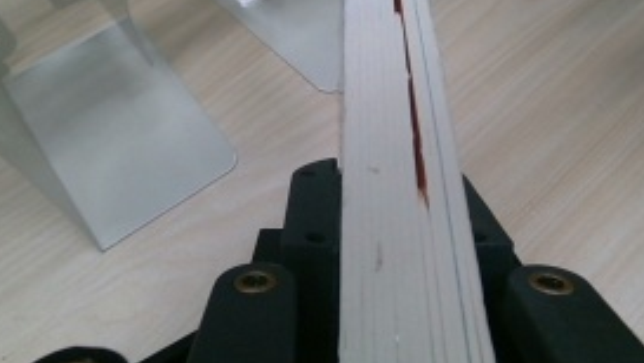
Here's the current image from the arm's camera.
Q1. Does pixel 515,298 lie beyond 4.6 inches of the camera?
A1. no

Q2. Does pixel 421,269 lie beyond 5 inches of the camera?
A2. no

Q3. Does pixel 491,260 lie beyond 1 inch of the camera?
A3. yes

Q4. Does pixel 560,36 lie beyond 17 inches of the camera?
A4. no

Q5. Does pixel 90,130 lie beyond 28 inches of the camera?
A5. no

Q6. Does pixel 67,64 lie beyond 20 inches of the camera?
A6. no

